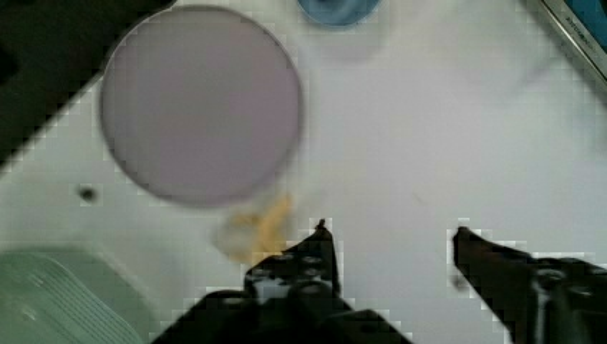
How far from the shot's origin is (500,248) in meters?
0.144

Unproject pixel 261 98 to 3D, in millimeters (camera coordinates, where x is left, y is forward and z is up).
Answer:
(55, 497, 78)

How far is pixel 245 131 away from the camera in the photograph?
49.8 centimetres

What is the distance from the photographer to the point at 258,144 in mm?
499

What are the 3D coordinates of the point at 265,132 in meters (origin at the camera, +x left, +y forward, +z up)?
(0.051, 0.499, 0.039)

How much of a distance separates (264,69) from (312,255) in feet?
1.282

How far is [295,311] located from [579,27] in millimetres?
514

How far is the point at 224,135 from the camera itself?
49.7 centimetres

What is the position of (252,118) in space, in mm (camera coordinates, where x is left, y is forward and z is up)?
(65, 497, 55)

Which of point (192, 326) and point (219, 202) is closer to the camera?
point (192, 326)

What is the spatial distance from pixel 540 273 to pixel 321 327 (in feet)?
0.240

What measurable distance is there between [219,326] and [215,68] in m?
0.433

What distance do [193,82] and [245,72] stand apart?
58mm

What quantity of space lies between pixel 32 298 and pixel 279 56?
1.298ft

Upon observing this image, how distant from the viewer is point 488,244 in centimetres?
15.6

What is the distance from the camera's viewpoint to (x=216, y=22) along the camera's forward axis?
0.492 m

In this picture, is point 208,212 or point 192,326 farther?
point 208,212

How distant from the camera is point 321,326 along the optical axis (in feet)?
0.287

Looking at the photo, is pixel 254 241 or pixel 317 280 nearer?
pixel 317 280

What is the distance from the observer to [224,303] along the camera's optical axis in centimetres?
10.2

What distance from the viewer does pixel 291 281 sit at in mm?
119
